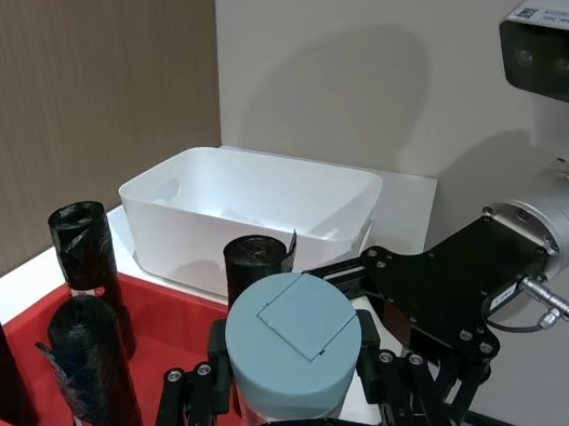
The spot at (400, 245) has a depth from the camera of 0.63 metres.
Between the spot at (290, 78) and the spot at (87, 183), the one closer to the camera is the spot at (87, 183).
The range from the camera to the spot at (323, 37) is 0.81 metres.
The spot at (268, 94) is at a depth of 0.91 metres.
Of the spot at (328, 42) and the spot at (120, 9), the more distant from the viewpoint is the spot at (328, 42).
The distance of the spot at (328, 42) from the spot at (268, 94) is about 0.17 metres.
